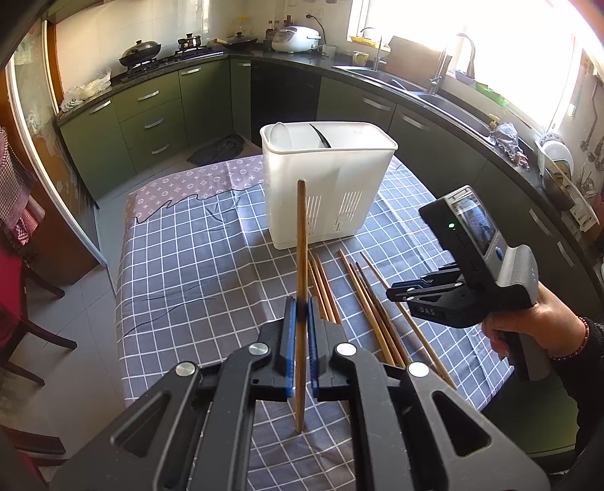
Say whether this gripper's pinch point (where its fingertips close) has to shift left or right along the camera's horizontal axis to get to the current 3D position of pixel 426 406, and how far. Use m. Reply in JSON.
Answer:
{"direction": "right", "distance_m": 0.036}

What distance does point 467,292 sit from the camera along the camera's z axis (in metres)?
0.15

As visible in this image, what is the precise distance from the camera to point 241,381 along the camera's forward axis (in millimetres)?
62

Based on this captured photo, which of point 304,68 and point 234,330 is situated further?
point 304,68

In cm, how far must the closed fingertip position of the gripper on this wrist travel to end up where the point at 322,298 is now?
15.6

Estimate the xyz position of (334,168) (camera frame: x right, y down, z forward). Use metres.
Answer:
(0.034, -0.079, 0.222)

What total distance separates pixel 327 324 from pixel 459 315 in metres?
0.12

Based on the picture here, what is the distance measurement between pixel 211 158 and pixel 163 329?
164.6cm

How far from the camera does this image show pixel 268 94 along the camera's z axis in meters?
1.19

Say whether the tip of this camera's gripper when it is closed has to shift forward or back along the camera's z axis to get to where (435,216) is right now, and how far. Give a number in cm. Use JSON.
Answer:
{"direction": "forward", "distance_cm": 2.8}

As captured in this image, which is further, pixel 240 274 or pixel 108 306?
pixel 108 306

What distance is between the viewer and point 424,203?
416mm

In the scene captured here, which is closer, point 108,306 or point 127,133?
point 108,306

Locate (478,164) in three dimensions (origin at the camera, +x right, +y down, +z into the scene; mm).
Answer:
(620, -289, 595)

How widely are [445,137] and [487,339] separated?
698mm

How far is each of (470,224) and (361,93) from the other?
90.7 centimetres

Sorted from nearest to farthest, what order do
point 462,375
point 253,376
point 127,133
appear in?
point 253,376 → point 462,375 → point 127,133

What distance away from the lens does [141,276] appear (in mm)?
274

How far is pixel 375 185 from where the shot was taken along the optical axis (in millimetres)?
262

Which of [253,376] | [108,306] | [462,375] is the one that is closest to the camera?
[253,376]

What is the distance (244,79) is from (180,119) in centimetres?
53.6

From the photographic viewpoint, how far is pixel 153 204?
35.6 cm

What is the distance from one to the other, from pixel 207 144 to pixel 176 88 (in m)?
0.59

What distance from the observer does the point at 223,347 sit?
23.6 cm

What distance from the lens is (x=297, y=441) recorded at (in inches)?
7.08

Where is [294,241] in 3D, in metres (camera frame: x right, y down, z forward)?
(-0.007, -0.008, 0.311)

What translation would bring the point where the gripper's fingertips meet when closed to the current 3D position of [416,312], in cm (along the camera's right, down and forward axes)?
(10.8, 2.6, 6.0)
